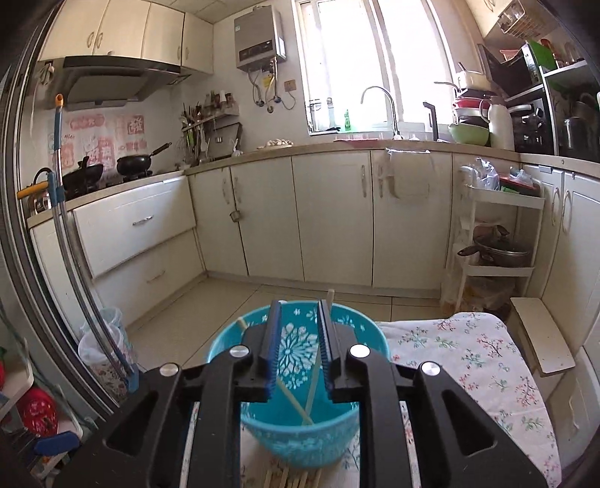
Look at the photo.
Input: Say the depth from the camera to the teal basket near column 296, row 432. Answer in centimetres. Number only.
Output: 9.6
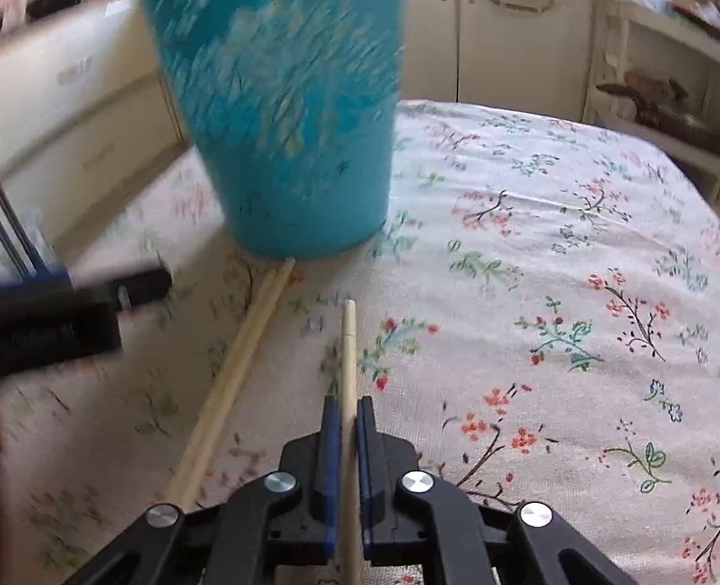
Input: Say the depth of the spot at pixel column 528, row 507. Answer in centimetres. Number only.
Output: 6.5
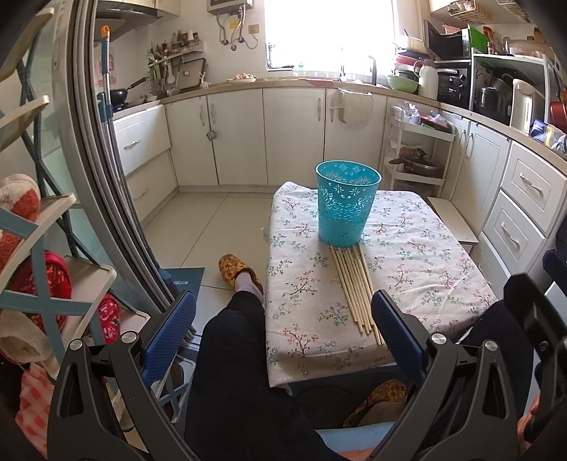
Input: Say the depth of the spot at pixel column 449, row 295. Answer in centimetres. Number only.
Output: 32.4
